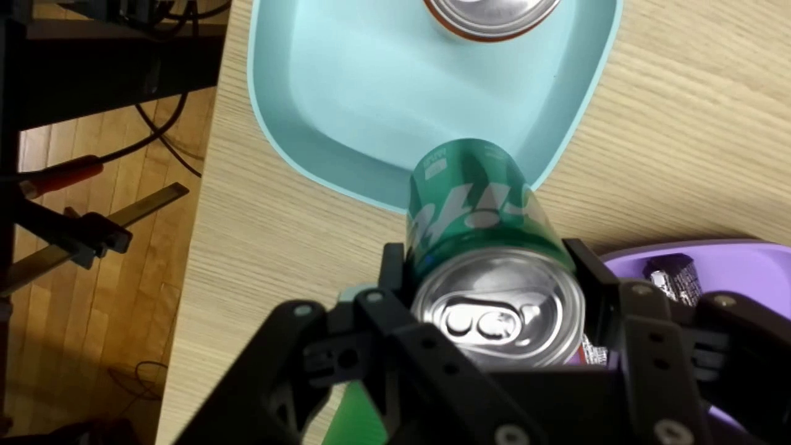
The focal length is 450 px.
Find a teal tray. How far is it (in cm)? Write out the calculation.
Position in the image: (374, 88)
Edges: (253, 106), (586, 106)
Size in pixels = 586 - 253 = 333 px
Physical size: about 18.6 cm
Distance = focal length * physical size / size in pixels = 450 * 18.6 / 333 = 25.1 cm
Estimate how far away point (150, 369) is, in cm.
137.1
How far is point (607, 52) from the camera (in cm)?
23.2
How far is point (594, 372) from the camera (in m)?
0.09
